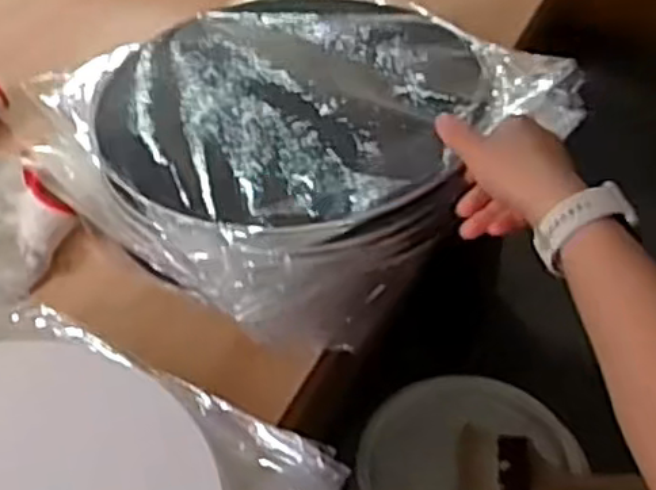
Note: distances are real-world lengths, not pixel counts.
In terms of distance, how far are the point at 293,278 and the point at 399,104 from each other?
17.4cm

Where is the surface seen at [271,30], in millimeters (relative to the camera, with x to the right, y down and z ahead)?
(-48, -185, 766)

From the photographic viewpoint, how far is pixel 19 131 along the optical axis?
854mm

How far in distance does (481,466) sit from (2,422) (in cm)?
55.9

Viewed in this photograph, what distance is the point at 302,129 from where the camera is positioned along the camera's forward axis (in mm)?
662

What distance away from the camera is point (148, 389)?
55.8 centimetres

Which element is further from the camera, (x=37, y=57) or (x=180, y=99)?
(x=37, y=57)

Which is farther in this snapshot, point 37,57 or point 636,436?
point 37,57

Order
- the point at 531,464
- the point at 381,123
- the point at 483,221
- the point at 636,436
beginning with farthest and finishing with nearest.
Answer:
the point at 531,464 → the point at 381,123 → the point at 483,221 → the point at 636,436

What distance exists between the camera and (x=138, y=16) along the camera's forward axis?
3.391 feet

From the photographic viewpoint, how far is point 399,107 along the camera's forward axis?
0.671 meters

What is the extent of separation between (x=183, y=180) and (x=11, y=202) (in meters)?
0.209

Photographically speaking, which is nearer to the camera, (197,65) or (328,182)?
(328,182)

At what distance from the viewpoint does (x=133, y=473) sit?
52.9 cm

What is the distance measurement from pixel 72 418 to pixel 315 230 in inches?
7.71

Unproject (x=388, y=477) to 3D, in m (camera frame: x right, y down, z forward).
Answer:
(0.065, 0.252, 0.952)

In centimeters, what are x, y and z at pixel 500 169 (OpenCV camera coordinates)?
(10.9, -4.7, 55.7)

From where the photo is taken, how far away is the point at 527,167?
21.67 inches

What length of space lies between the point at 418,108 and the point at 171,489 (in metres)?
0.330

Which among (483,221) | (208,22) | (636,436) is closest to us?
(636,436)

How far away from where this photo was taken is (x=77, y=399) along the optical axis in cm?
55.9

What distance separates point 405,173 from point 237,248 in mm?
131

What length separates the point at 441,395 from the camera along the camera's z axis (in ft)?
3.211
